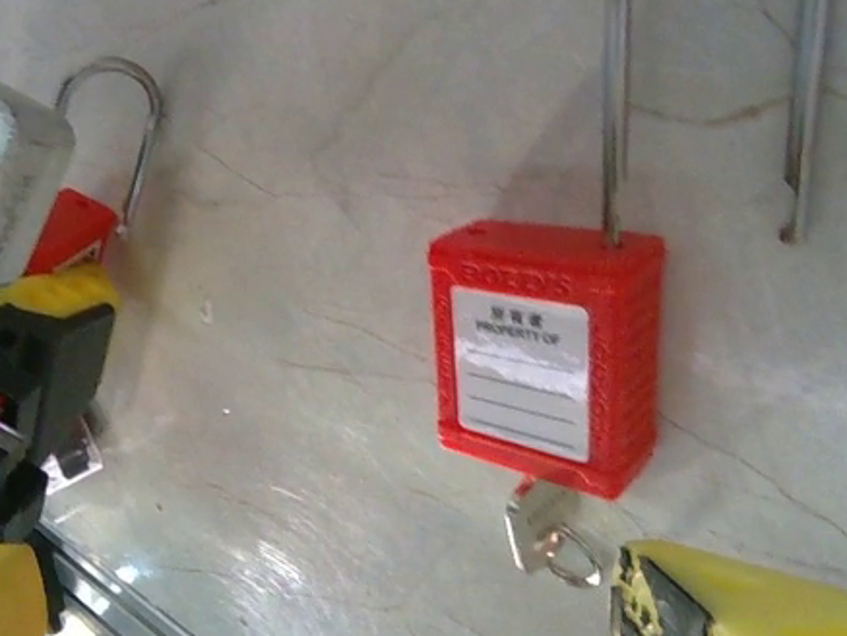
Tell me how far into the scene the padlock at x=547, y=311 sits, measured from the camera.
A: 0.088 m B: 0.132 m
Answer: B
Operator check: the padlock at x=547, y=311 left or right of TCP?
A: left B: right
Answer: B
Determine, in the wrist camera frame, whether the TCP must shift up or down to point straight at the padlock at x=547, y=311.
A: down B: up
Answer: B
